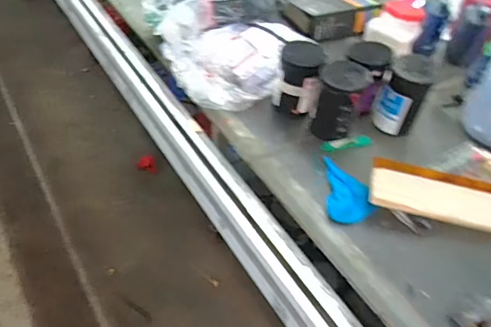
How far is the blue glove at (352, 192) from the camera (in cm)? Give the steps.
Endpoints: (333, 161), (333, 222)
Real span: about 13.3 cm
Apparent span = 222 - 161 = 61 px
Focal length: about 430 px
Distance = focal length * real span / apparent span = 430 * 13.3 / 61 = 93.8 cm
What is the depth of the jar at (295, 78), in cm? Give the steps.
Endpoints: (305, 40), (292, 116)
Real span: about 18.7 cm
Apparent span = sqrt((305 - 292)^2 + (116 - 40)^2) = 77 px
Distance = focal length * real span / apparent span = 430 * 18.7 / 77 = 104.4 cm
